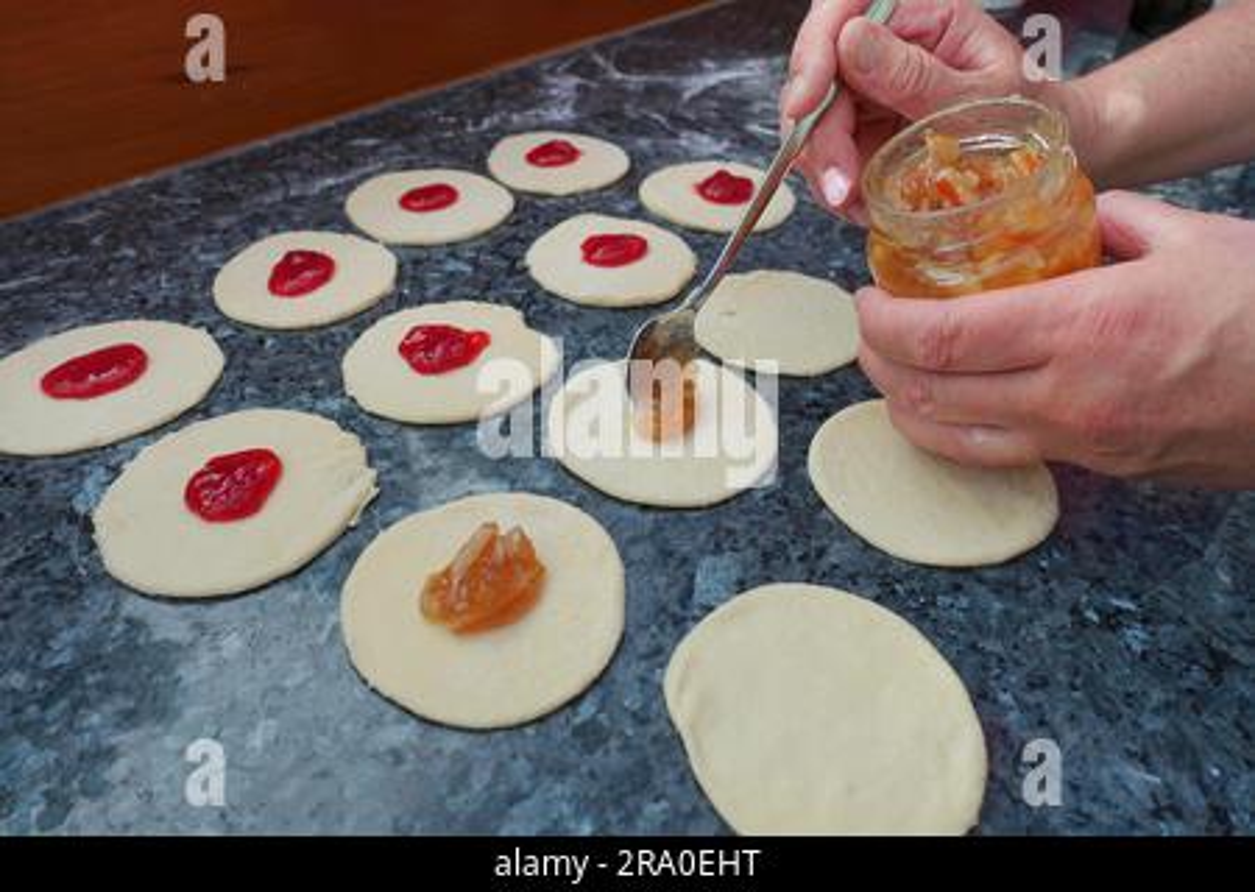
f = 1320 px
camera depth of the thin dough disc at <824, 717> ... 411 millimeters
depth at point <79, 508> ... 484 millimeters
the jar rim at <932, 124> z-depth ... 440 millimeters
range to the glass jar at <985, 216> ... 401 millimeters
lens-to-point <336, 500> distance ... 479 millimeters
